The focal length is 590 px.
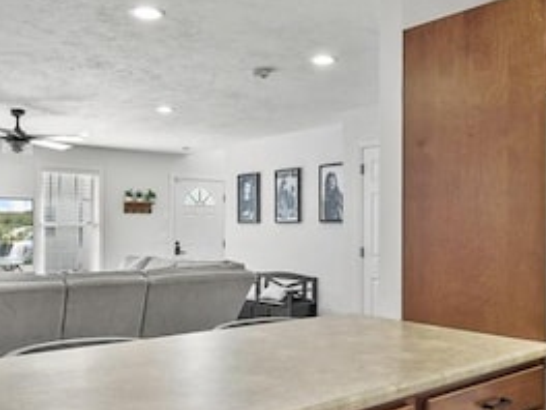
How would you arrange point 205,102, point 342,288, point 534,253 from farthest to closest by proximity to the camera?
point 342,288 → point 205,102 → point 534,253

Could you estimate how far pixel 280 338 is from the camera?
206 centimetres

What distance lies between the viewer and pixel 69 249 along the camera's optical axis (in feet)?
27.1

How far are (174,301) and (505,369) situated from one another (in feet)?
9.95

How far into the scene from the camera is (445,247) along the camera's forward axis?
225cm

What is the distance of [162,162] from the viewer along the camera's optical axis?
921 cm

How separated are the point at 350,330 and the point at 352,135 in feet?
13.6

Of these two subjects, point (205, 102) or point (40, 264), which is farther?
point (40, 264)

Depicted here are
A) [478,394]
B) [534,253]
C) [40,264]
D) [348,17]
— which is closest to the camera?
[478,394]

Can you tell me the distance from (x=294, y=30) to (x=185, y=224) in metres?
6.14

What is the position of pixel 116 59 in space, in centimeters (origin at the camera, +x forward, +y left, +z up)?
(424, 109, 102)

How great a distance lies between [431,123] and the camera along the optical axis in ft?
7.65

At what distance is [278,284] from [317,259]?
615 millimetres

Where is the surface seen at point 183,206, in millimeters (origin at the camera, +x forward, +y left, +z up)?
(9352, 1406, -30)

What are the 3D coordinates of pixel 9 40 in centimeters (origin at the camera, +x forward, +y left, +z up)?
(379, 164, 102)

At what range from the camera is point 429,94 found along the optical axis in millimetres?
2345

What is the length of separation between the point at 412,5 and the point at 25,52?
2698mm

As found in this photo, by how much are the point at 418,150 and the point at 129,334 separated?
2766 millimetres

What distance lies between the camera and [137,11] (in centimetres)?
329

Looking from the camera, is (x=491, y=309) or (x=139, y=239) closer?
(x=491, y=309)

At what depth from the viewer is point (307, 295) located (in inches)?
276

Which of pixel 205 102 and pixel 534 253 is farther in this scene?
pixel 205 102

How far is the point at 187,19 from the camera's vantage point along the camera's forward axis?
3.40 meters
